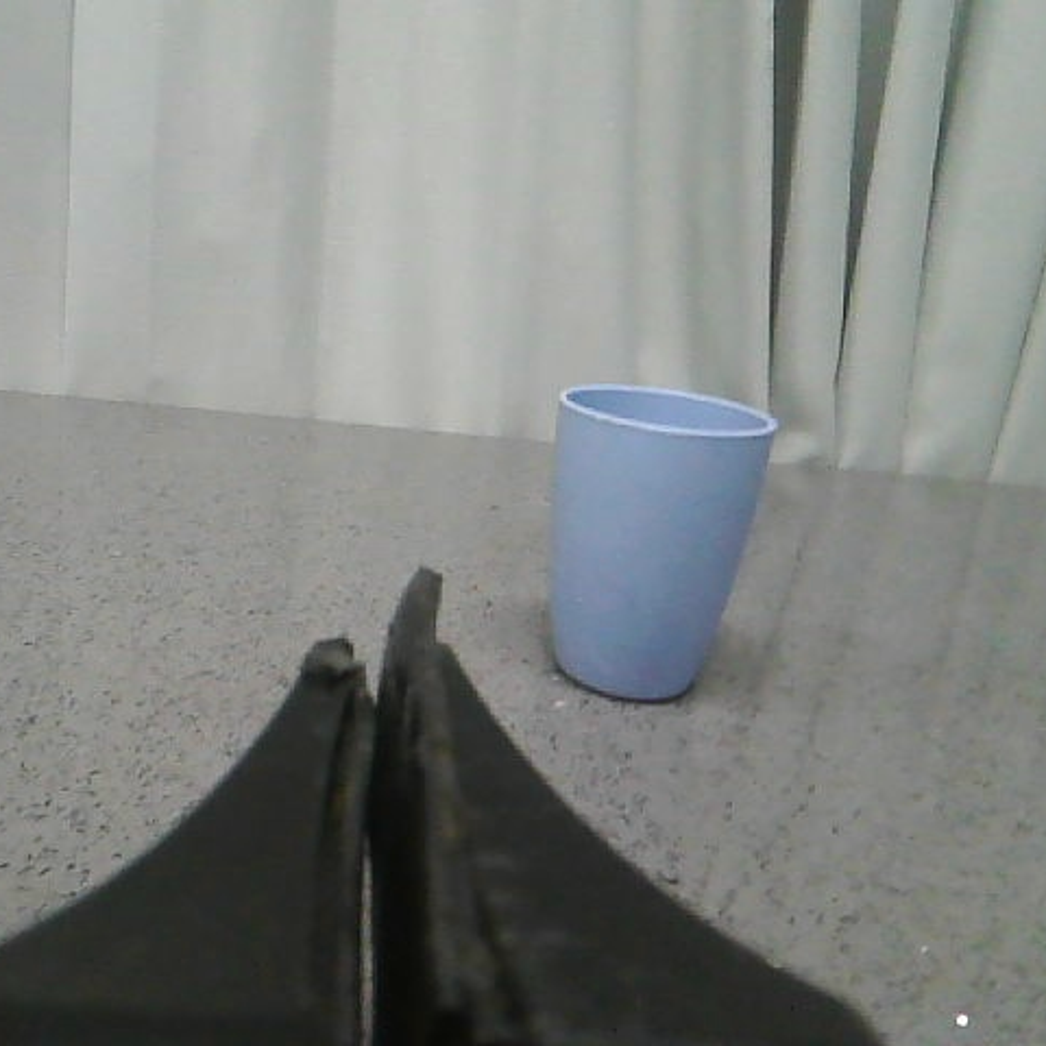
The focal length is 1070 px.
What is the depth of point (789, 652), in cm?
46.3
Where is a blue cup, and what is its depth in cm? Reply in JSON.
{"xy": [659, 467], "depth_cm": 36.4}
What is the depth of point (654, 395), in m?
0.433
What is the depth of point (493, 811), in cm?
8.3
